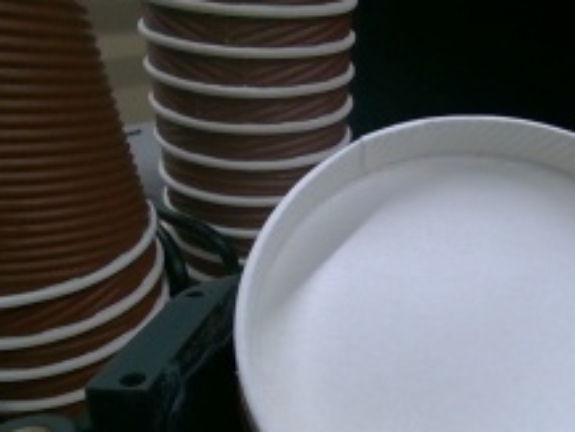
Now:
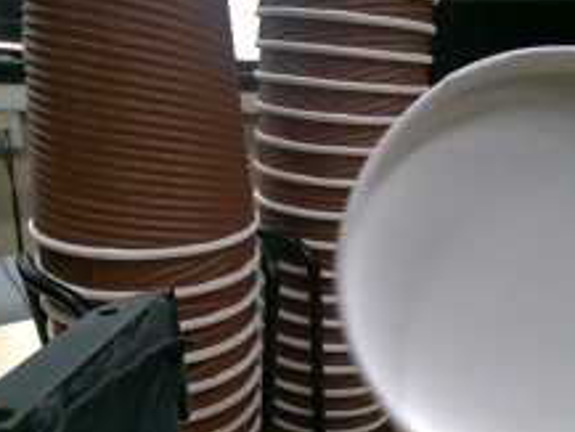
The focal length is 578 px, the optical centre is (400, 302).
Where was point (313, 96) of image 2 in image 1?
[209, 66]
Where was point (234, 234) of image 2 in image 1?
[123, 255]
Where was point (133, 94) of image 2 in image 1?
out of view
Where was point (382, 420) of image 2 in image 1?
hidden
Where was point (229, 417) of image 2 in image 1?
out of view
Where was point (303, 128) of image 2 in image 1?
[201, 103]
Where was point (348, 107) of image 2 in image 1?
[252, 78]
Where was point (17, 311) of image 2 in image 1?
out of view
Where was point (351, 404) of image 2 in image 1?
hidden
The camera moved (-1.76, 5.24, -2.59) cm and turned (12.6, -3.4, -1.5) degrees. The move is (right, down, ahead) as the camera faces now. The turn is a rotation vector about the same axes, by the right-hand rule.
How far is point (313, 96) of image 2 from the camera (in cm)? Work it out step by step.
Match in image 1: (209, 66)
Lens distortion: small
Without the rotation = (209, 66) rotated by (-12.6, 3.4, 1.5) degrees = (261, 203)
Shift in y = 203 - 96 = 107 px
Pixels from centre = 203 - 302 = -99 px
Depth = (focal length * move down - pixels from centre * move ahead) / shift = (578 * 5.24 - (-99) * (-2.59)) / 107 = (3028.72 - 256.41) / 107 = 2772.31 / 107 = 25.9 cm
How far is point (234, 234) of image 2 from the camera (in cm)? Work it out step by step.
Match in image 1: (123, 255)
Lens distortion: small
Without the rotation = (123, 255) rotated by (-12.6, 3.4, 1.5) degrees = (163, 376)
Shift in y = 376 - 234 = 142 px
Pixels from centre = 376 - 302 = 74 px
Depth = (focal length * move down - pixels from centre * move ahead) / shift = (578 * 5.24 - 74 * (-2.59)) / 142 = (3028.72 - (-191.66)) / 142 = 3220.38 / 142 = 22.7 cm
